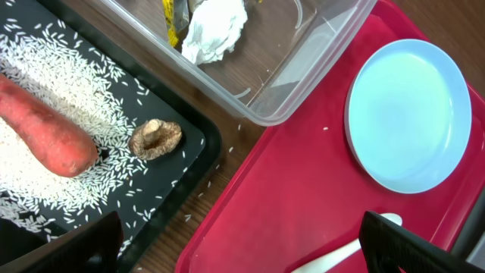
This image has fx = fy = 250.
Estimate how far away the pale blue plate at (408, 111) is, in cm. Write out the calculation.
Actual span ≈ 18.8 cm
Edges: (408, 39), (408, 192)
Span in the image = 192 − 39 = 153 px
Distance = focal length × actual span / span in the image = 250 × 18.8 / 153 = 30.7 cm
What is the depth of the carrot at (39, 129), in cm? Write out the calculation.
Actual span ≈ 3.3 cm
Edges: (28, 146), (53, 109)
Span in the image = √((53 − 28)² + (146 − 109)²) = 45 px
Distance = focal length × actual span / span in the image = 250 × 3.3 / 45 = 18.3 cm
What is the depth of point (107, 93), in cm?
22.8
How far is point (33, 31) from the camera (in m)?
0.213
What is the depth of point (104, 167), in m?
0.229
